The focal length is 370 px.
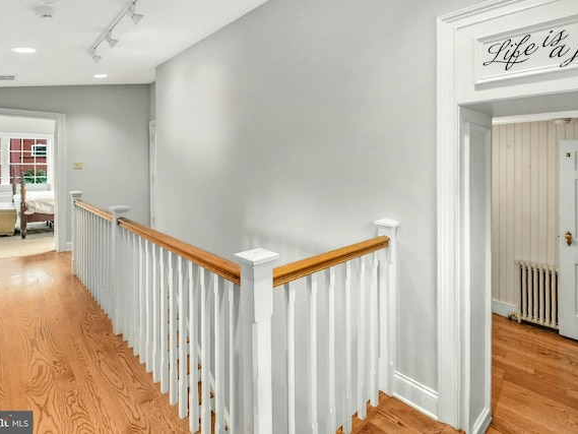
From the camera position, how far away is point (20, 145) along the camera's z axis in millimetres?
9060

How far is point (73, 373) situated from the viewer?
7.31 ft

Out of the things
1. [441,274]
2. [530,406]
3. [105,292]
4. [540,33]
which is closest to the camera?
[540,33]

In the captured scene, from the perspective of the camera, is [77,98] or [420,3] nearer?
[420,3]

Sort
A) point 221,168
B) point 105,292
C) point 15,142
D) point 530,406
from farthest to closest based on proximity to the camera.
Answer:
point 15,142 > point 221,168 > point 105,292 > point 530,406

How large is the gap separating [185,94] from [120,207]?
2214 millimetres

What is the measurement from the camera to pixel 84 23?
9.89 ft

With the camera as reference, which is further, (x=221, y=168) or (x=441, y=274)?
(x=221, y=168)

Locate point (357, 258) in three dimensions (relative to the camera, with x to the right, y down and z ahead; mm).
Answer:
(354, 216, 1915)

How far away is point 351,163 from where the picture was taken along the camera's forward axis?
2392 millimetres

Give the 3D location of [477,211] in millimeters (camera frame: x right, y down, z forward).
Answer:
(1009, -27, 1972)

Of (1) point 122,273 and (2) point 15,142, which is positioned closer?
(1) point 122,273

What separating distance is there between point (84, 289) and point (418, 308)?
11.0 feet

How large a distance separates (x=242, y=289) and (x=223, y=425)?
2.43ft

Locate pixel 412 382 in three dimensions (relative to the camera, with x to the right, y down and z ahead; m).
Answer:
(0.71, 0.94, 2.10)

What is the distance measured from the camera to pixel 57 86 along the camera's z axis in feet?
17.8

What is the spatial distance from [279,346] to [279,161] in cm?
149

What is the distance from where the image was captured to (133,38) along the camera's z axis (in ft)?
11.9

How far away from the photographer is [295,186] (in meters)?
2.84

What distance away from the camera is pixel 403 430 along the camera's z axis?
1.90 metres

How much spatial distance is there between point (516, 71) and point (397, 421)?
1.81 meters

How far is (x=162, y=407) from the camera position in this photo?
1.94 meters

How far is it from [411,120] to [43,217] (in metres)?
7.54
